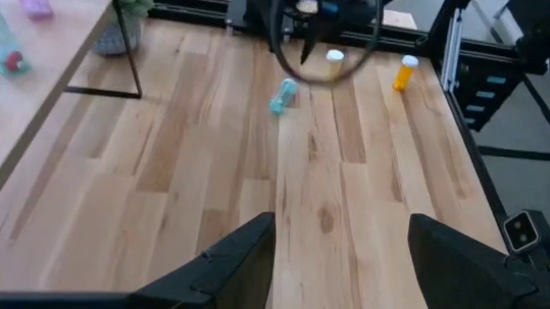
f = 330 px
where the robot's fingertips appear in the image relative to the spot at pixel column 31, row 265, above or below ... above
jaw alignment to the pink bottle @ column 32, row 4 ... 296 mm left and 101 mm up
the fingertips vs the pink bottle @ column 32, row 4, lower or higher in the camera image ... lower
